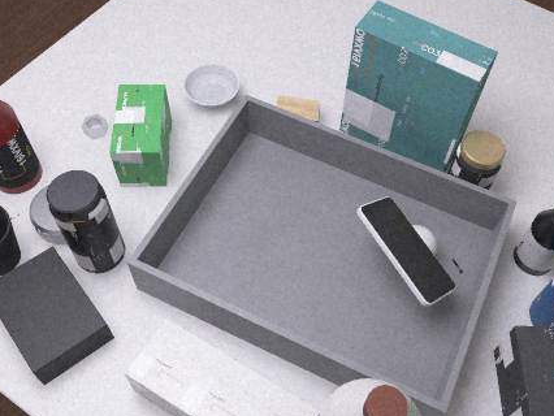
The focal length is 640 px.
> What is the distance between the camera and the box near (540, 395) in cm? Leave out the unit.
68
> Which sits in front relative to the camera, the bowl near (211, 85) or the point at (221, 135)?
point at (221, 135)
> If I'm looking through this camera, how far away is the jar near (86, 220) in cm? Leave out the unit.
74
> quick q: the point at (18, 215) under 200 cm from the cam? Return a boolean.
true
